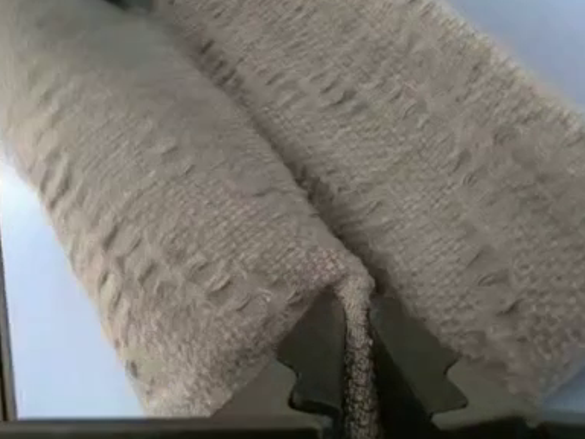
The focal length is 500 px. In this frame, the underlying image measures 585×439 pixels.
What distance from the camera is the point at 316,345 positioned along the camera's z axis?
0.078 m

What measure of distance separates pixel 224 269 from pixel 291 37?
83mm

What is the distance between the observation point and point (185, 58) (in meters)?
0.178

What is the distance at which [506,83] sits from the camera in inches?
4.82

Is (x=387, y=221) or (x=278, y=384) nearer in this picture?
(x=278, y=384)

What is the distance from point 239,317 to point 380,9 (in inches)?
3.83

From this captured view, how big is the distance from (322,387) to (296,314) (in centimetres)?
4.5

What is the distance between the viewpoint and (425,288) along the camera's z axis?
0.116 meters

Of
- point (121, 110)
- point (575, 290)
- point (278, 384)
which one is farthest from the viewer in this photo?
point (121, 110)

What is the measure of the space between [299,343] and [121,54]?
0.136m

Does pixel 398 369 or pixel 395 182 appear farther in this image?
pixel 395 182

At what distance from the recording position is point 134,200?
0.441 ft

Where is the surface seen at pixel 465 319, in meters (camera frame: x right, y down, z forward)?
(0.039, 0.023, 0.110)

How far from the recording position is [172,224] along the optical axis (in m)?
0.128

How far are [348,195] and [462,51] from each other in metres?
0.048

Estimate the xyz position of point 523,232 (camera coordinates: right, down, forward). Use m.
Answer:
(0.052, 0.003, 0.111)

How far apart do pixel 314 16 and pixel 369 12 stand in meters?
0.019

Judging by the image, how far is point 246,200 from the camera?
12.7 centimetres

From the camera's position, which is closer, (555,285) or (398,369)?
(398,369)

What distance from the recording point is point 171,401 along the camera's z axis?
11.5 centimetres

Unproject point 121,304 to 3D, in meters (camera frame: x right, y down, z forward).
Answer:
(-0.044, 0.022, 0.127)

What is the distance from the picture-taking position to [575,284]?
4.09 inches

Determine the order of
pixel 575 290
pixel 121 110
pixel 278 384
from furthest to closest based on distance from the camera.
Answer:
pixel 121 110 > pixel 575 290 > pixel 278 384
